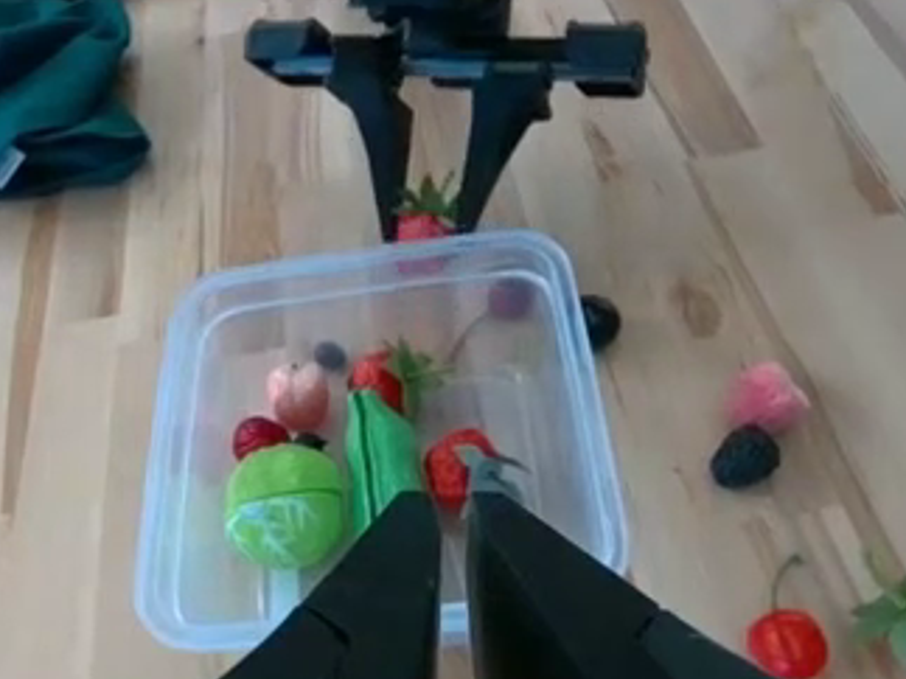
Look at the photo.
Which way do you shift the gripper sideways to narrow the gap between it and the green pod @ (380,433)?
Left
Hey, if I nudge the gripper 13 cm forward, are the fingertips going to end up short of the green pod?
Yes
